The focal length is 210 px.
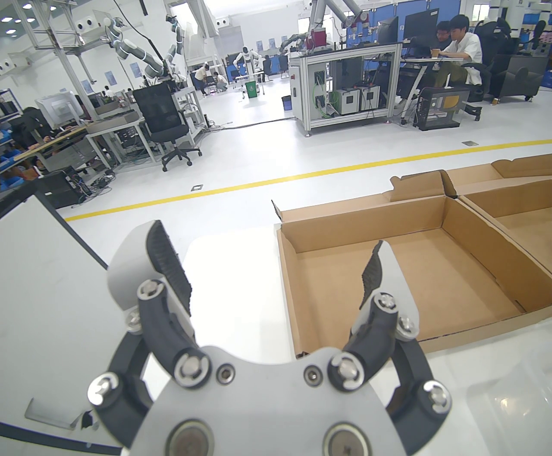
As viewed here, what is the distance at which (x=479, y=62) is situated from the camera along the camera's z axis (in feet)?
7.23

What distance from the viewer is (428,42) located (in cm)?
208.0

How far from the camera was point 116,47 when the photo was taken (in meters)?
2.43

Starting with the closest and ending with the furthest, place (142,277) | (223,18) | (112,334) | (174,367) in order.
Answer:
(174,367) → (142,277) → (112,334) → (223,18)

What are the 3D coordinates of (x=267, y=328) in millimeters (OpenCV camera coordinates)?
(-2, 151, 318)

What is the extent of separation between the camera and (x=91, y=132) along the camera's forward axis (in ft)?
9.67

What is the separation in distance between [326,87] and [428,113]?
4.227ft

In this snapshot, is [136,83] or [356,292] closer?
[356,292]

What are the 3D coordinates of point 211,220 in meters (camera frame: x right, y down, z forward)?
(-0.494, -0.092, 1.782)

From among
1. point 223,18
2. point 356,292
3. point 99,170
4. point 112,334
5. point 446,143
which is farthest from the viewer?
point 223,18

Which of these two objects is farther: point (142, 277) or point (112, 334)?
point (112, 334)

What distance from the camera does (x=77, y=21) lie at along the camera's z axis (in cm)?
290.8

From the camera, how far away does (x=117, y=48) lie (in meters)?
2.42

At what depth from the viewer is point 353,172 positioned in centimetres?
197.3

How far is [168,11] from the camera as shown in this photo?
3198mm

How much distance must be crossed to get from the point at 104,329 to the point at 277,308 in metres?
0.45

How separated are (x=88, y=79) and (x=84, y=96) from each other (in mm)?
497

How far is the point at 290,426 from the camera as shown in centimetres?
4.9

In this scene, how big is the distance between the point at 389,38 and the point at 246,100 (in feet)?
11.68

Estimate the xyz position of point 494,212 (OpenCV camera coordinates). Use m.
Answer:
(0.440, -0.037, 0.371)

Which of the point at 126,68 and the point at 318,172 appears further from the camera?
the point at 126,68

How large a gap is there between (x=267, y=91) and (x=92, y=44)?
12.483 ft

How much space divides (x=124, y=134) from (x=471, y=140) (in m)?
4.91
